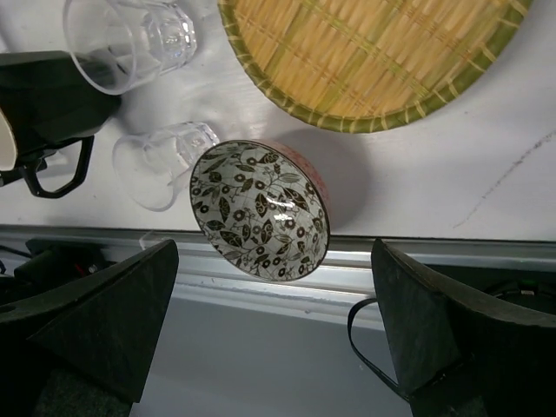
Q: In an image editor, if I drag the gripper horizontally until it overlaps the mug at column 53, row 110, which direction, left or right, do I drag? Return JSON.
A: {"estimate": "left"}
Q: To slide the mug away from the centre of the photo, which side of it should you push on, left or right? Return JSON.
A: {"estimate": "right"}
